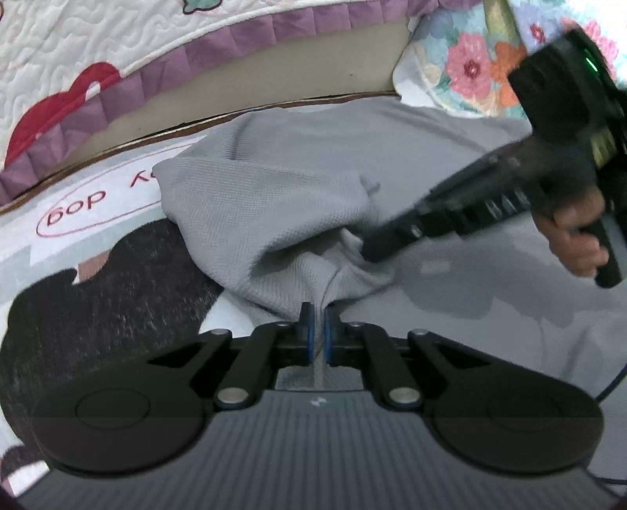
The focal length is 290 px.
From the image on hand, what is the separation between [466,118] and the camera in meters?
0.482

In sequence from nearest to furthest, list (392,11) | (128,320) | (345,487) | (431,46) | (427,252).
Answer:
(345,487) < (128,320) < (427,252) < (392,11) < (431,46)

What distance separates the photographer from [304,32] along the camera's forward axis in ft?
1.049

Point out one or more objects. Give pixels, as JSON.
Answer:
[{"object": "grey garment", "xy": [274, 204]}]

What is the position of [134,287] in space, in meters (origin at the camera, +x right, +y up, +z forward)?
(-0.144, -0.030, 0.194)

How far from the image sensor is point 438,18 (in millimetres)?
390

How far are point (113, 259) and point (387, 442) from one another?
24.8 centimetres

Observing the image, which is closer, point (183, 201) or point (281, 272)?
point (281, 272)

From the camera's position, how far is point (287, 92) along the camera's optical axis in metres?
0.406

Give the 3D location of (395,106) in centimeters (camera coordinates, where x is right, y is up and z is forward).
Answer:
(13.6, 25.1, 46.0)

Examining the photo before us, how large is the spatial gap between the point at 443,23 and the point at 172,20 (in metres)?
0.473

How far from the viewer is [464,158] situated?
39.0 centimetres

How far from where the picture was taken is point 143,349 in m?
0.166

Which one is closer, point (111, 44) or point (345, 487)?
point (345, 487)

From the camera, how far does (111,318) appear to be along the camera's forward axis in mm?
173

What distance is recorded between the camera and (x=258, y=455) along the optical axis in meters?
0.045

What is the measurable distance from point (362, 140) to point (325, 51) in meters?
0.166

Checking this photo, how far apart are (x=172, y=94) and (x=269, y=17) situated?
159 millimetres
